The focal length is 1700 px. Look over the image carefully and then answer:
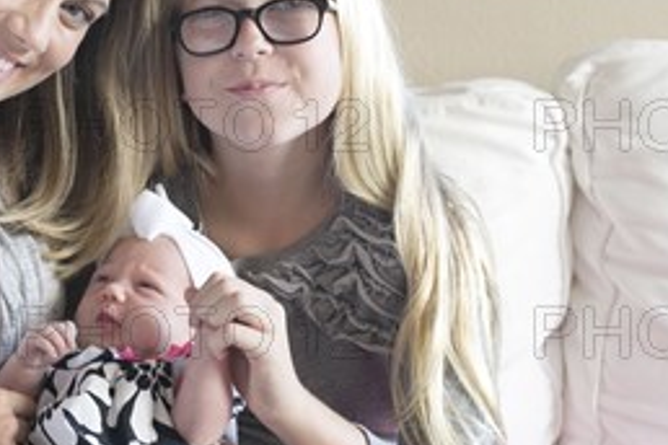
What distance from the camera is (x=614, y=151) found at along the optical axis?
1984 mm

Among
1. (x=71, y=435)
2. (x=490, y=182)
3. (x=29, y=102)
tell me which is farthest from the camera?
(x=490, y=182)

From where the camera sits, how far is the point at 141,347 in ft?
4.81

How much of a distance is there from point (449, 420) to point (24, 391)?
39 centimetres

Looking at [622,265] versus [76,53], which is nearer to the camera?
[76,53]

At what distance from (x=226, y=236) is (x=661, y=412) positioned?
1.93ft

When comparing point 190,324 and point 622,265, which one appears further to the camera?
point 622,265

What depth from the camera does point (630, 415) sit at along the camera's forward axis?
6.45 feet

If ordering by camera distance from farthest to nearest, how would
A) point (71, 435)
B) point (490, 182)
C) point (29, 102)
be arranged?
point (490, 182) > point (29, 102) > point (71, 435)

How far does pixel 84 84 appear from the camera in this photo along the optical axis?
163 centimetres

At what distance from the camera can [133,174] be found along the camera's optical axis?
1.62 meters

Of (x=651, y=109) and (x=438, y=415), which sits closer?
(x=438, y=415)

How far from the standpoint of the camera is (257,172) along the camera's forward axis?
168 centimetres

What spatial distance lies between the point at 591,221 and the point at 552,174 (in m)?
0.07

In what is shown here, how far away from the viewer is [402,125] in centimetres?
166

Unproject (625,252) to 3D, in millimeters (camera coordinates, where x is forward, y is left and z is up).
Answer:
(1976, -336, -34)

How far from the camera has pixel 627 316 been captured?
1968 mm

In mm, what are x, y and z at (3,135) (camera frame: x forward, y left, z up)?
(1613, 316, 83)

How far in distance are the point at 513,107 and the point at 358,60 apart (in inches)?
16.5

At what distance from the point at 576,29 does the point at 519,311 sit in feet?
1.71

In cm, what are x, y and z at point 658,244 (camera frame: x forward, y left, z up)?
(196, -37, -2)

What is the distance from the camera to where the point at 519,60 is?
7.53 feet

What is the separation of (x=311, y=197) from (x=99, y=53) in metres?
0.26
